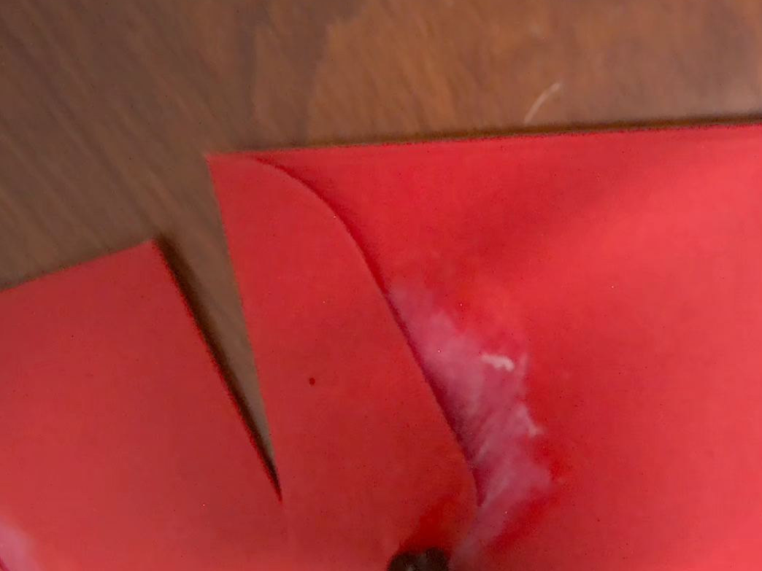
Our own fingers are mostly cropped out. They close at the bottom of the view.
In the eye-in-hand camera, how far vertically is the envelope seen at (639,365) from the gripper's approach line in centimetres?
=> up by 4.4
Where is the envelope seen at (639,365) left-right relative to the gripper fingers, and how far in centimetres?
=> right by 3.3
